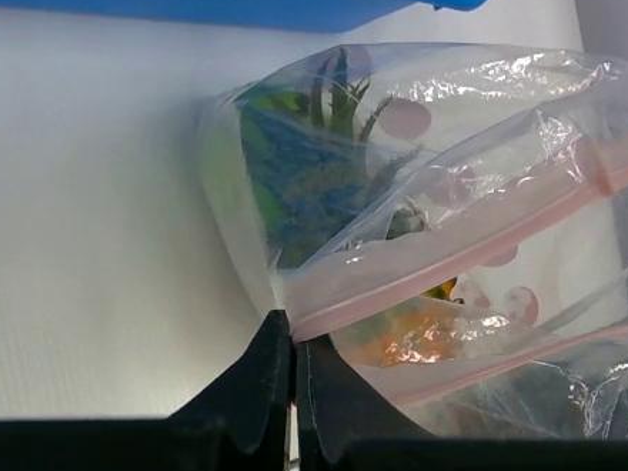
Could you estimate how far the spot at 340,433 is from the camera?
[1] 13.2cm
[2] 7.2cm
2
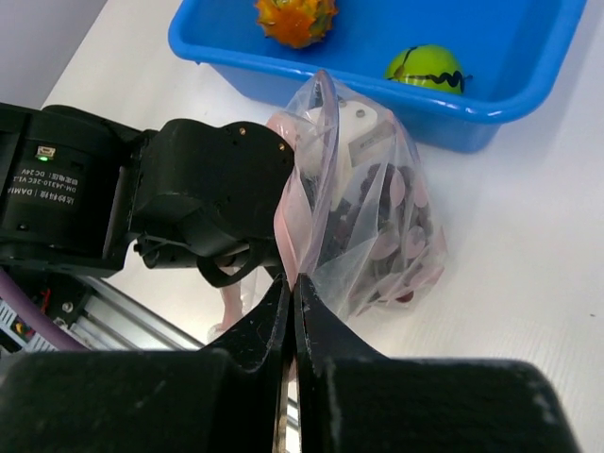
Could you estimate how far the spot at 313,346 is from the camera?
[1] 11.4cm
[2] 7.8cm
2
